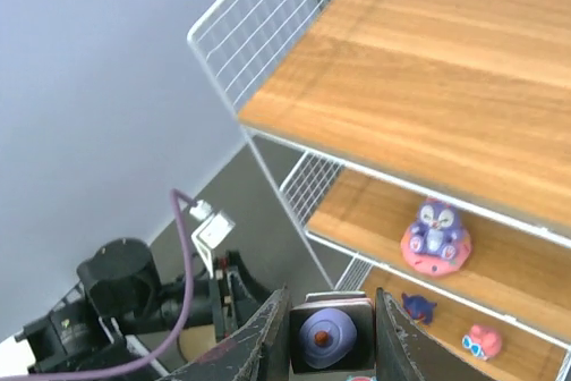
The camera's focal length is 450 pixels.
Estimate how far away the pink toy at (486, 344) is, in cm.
59.1
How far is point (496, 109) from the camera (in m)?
0.275
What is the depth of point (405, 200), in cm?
45.6
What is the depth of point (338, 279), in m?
0.707
